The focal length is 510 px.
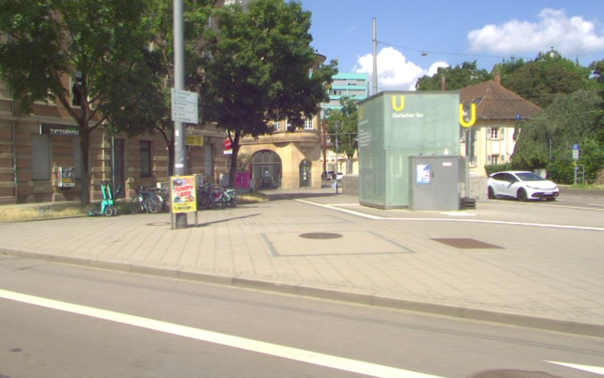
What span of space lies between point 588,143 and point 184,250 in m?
52.3

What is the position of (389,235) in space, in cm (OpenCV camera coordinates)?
(182, 94, 1106)

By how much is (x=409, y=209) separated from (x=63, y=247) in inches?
478

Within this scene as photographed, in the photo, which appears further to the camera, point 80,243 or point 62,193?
point 62,193

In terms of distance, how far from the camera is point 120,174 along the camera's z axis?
30.3 meters

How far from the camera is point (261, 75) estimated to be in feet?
86.5

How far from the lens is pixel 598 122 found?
171ft

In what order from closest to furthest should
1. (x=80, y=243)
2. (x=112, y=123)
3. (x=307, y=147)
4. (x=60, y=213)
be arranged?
(x=80, y=243), (x=60, y=213), (x=112, y=123), (x=307, y=147)

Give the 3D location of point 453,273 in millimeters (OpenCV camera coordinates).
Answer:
(2096, 1136, 7456)

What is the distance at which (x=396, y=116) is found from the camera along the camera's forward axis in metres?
18.7

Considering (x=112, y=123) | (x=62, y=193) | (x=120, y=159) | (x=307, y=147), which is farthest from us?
(x=307, y=147)

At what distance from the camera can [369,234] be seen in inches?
440

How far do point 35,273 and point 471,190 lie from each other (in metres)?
20.8

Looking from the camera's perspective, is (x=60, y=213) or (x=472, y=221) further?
(x=60, y=213)

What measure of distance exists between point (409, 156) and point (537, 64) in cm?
7472

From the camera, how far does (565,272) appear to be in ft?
25.1

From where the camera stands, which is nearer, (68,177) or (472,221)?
(472,221)

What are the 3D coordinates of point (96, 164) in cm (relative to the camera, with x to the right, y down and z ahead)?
(-1200, -134, 2842)

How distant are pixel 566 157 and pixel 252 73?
3754 cm

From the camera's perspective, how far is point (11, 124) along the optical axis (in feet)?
76.8

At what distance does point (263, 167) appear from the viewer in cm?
5625

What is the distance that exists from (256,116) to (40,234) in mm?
18151

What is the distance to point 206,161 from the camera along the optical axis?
38.0m
